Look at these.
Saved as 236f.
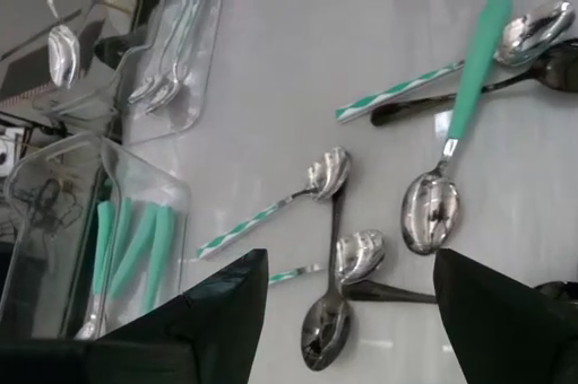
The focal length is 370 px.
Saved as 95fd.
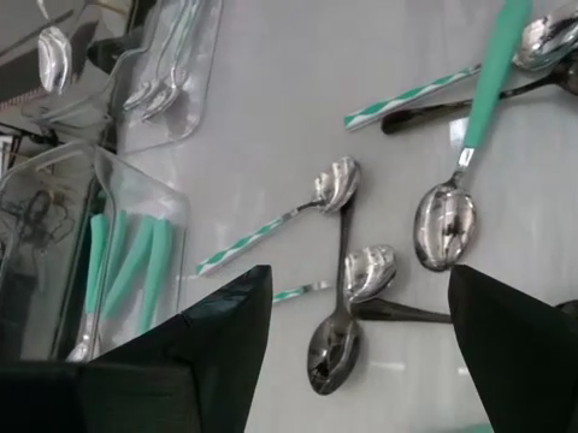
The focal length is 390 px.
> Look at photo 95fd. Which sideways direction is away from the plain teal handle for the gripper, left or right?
left
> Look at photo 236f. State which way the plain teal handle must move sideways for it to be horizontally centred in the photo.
left
